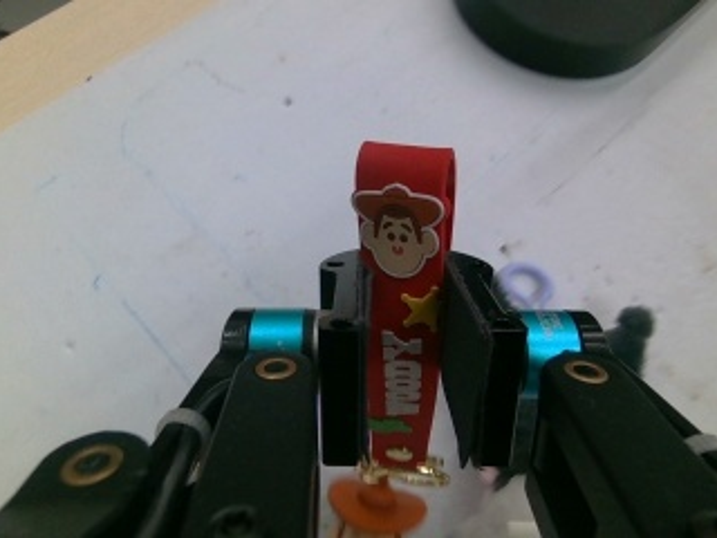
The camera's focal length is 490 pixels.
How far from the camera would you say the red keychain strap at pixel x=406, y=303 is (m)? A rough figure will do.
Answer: 0.10 metres
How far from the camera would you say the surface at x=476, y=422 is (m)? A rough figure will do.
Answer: 0.08 metres
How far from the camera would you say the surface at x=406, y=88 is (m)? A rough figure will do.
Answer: 0.30 metres
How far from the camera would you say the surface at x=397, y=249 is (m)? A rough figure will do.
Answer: 0.09 metres
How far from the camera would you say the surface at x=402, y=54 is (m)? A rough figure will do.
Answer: 0.31 metres
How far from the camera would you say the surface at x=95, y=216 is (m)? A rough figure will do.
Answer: 0.26 metres
